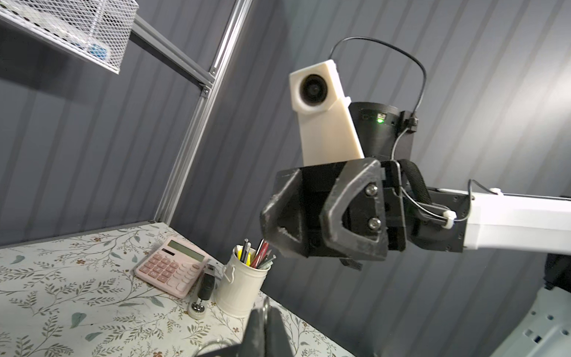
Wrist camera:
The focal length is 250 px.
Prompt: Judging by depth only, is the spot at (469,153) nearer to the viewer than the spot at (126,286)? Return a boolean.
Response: False

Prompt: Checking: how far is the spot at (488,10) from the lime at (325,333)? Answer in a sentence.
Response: I'd need a view that shows the lime, and this one doesn't.

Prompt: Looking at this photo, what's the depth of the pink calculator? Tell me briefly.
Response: The camera depth at the pink calculator is 549 millimeters.

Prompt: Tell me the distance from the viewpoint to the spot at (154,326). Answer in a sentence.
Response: The camera sees the spot at (154,326) at a depth of 410 millimeters.

